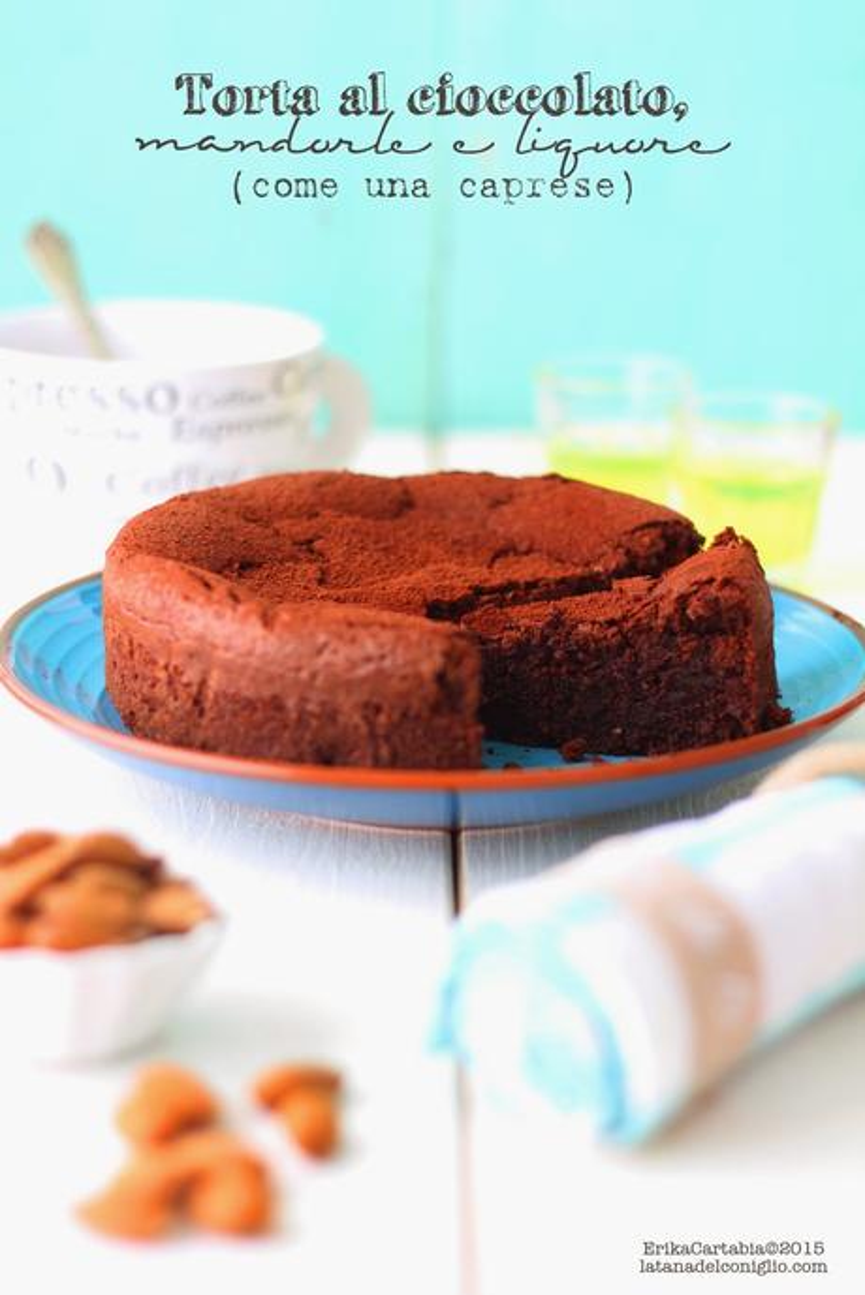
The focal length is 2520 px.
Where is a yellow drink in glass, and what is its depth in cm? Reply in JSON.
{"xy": [756, 472], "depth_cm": 81.9}
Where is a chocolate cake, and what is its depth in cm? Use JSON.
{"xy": [431, 619], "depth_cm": 67.7}
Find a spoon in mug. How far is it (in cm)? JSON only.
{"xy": [66, 282], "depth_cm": 83.2}
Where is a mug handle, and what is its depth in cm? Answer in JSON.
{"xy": [343, 410], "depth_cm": 87.1}
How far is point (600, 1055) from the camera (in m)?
0.51
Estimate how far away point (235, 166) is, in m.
1.03
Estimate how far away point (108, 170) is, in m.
1.04
